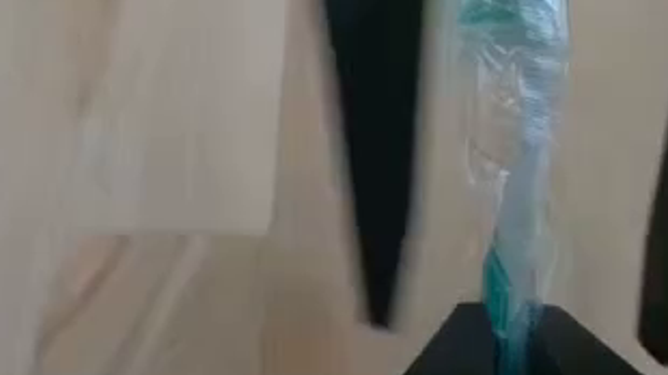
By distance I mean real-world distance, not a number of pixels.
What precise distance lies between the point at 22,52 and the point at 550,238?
0.145m

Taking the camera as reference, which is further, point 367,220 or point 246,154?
point 246,154

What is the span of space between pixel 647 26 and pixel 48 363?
187 mm

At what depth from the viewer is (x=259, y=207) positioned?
17.4cm

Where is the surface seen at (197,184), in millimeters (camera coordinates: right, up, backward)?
(-32, 1, -177)

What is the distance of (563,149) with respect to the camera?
183 mm

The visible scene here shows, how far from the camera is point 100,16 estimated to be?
20.6cm

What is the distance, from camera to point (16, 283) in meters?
0.163

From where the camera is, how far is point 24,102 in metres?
0.190

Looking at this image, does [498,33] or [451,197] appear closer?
[498,33]

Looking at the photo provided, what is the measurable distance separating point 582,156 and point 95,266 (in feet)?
0.405

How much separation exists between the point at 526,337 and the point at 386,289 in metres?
0.024

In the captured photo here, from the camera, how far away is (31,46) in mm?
199

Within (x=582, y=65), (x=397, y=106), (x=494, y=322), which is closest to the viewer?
(x=397, y=106)

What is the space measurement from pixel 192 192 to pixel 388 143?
107mm

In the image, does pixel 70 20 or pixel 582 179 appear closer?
pixel 582 179

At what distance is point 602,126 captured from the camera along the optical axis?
0.617ft

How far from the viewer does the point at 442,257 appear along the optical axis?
0.546 feet

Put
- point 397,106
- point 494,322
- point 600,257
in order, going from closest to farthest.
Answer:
point 397,106 → point 494,322 → point 600,257

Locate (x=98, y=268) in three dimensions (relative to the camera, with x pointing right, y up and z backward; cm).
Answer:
(-5.1, -1.8, -16.6)

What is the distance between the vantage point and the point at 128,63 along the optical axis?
197 mm

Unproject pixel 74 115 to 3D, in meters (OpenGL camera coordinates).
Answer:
(-0.063, 0.018, -0.188)

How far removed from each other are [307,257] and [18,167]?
0.236 feet
